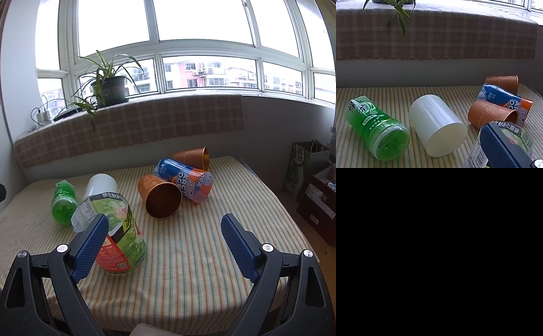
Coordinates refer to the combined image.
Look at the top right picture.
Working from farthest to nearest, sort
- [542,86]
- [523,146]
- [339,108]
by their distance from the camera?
[542,86] → [339,108] → [523,146]

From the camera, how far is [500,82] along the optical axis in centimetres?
46.9

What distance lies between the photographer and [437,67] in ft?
1.785

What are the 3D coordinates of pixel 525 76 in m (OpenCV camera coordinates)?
(0.324, -0.022, 0.666)

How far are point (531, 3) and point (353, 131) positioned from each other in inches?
63.76

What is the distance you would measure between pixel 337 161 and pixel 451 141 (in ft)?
0.602

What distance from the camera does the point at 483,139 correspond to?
0.108m

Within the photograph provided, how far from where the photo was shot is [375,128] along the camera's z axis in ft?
0.854

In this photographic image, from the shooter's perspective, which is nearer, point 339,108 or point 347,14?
point 339,108

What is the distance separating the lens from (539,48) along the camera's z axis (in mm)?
630

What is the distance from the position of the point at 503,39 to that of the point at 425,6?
0.855ft

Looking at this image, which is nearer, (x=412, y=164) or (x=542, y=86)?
(x=412, y=164)

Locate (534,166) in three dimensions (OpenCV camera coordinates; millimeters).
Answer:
(44, 37, 73)

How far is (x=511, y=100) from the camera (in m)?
0.391

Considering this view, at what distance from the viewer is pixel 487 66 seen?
0.594 meters

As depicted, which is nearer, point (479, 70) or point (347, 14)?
point (347, 14)

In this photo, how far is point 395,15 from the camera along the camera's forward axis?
0.441 meters

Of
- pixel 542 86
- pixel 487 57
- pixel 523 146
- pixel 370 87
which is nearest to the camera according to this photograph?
pixel 523 146

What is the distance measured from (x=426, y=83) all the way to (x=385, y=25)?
20.2 cm

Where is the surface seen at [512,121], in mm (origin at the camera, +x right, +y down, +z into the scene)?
(151, 76, 365)

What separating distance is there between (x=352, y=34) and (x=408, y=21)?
14.6 centimetres

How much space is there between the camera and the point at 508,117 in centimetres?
36.5

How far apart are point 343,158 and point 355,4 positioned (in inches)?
16.20
